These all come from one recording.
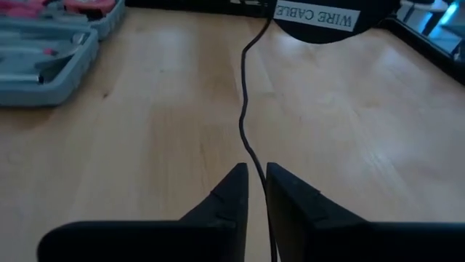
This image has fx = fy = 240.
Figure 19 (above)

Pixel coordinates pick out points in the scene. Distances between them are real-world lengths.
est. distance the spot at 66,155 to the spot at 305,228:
18.7 cm
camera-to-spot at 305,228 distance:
6.2 cm
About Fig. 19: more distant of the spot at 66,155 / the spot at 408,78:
The spot at 408,78
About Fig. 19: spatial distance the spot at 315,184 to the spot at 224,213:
14.5 cm
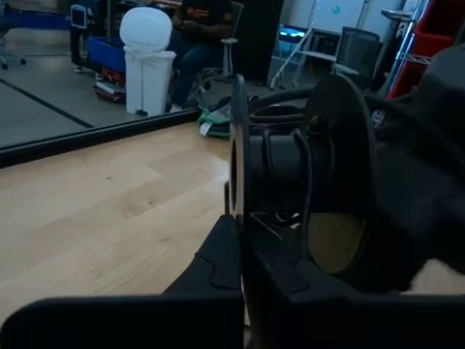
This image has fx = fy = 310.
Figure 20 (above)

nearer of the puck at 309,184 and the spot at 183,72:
The puck at 309,184
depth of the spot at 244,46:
344.9 cm
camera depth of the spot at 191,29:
265.8 cm
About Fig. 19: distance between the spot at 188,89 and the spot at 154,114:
5.0 cm
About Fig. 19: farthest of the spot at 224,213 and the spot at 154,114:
The spot at 154,114
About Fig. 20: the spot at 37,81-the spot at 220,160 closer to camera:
The spot at 220,160
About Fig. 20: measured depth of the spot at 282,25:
376.8 cm
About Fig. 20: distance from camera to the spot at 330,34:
361.3 cm
